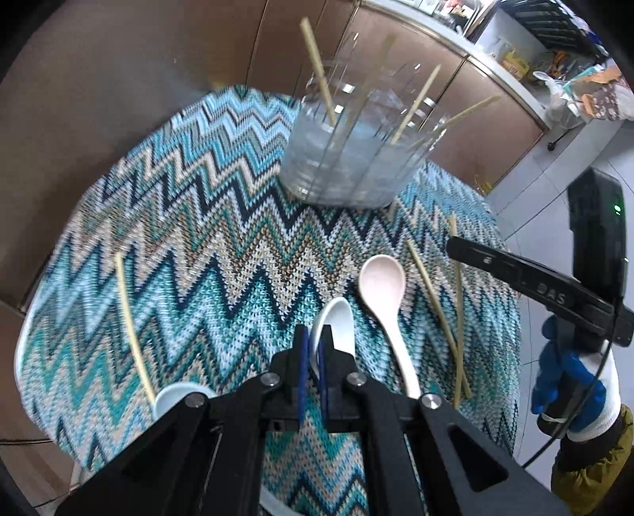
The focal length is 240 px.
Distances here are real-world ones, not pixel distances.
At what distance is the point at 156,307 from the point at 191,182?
0.444 feet

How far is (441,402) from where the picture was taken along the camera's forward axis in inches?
2.40

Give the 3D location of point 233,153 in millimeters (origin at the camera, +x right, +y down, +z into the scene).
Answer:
(-97, -137, 260)

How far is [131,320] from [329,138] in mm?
215

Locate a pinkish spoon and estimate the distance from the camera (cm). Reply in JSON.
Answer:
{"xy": [384, 290], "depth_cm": 21.2}

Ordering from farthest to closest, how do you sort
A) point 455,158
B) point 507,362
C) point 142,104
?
point 455,158 → point 507,362 → point 142,104

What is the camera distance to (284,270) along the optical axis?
20.8 cm

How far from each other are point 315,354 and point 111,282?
0.176m

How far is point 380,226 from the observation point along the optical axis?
0.271 metres

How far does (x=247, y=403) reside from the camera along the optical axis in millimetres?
67

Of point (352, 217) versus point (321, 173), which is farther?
point (352, 217)

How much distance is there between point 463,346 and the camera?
0.744 ft

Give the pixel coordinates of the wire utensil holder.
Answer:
(353, 159)

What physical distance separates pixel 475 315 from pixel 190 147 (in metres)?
0.410

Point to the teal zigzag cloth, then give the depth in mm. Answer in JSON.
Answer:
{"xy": [198, 238], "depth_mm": 197}

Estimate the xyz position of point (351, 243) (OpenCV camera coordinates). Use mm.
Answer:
(38, -25, 245)

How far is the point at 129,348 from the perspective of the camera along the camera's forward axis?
137mm

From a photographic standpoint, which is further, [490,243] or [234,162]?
[490,243]

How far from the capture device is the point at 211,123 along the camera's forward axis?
28.0 cm

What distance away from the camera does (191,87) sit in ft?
0.874

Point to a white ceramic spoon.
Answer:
(337, 322)
